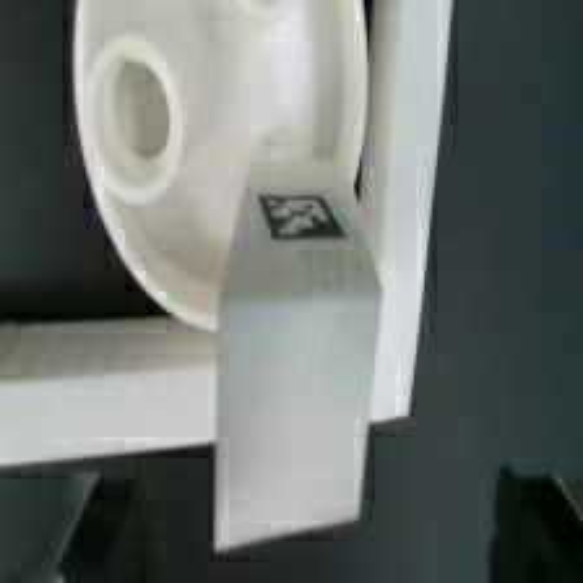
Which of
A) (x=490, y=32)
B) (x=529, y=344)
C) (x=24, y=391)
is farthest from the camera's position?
(x=529, y=344)

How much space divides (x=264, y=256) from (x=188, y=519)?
14.5 cm

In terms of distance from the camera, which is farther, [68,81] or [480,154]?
[480,154]

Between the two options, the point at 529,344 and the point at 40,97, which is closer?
the point at 40,97

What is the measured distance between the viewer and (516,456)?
244 millimetres

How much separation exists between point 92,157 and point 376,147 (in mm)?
106

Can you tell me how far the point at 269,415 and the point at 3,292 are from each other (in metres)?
0.145

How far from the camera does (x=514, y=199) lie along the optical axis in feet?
0.685

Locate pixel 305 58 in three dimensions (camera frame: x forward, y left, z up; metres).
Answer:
(0.170, -0.004, 0.053)

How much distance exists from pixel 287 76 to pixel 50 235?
105 mm

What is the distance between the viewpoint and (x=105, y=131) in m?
0.147

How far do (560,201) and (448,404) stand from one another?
0.270ft

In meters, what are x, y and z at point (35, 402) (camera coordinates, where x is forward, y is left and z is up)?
(0.155, 0.098, -0.024)

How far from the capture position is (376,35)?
167mm

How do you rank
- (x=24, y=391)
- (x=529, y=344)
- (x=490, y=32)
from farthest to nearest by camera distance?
(x=529, y=344) > (x=490, y=32) > (x=24, y=391)

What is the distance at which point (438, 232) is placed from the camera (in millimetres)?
204

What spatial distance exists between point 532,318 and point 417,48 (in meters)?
0.126

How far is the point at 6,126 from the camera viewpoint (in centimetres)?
16.0

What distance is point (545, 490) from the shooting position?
0.246ft

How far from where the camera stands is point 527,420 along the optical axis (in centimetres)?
24.0

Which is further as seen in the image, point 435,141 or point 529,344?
point 529,344

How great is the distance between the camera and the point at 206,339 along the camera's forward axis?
0.176 m

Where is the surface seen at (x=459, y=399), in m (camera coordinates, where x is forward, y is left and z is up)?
(0.228, -0.091, -0.035)
